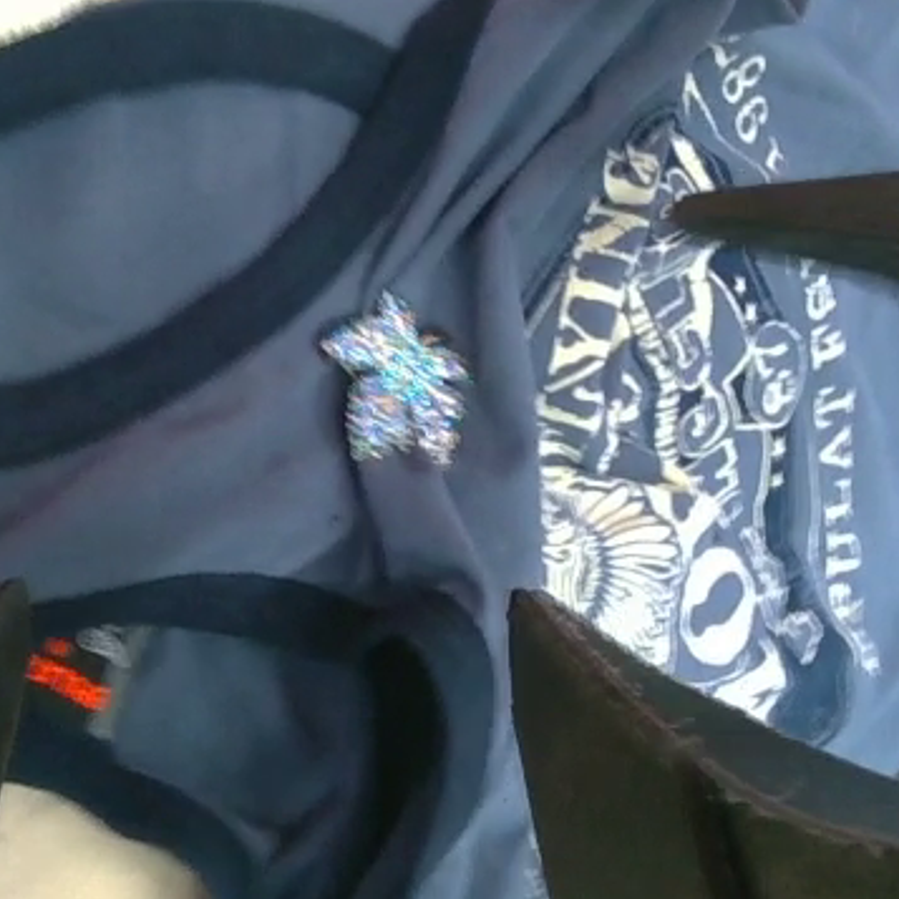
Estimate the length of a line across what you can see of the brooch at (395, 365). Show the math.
True span: about 3.6 cm
Opposite edges: (378, 303), (420, 453)
Apparent span = sqrt((420 - 378)^2 + (453 - 303)^2) = 156 px
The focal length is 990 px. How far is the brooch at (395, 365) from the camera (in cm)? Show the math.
Depth = focal length * true span / apparent span = 990 * 3.6 / 156 = 22.8 cm
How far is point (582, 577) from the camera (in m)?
0.25
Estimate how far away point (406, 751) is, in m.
0.21
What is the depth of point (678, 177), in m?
0.28
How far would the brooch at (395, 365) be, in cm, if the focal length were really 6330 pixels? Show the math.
Depth = focal length * true span / apparent span = 6330 * 3.6 / 156 = 146.1 cm
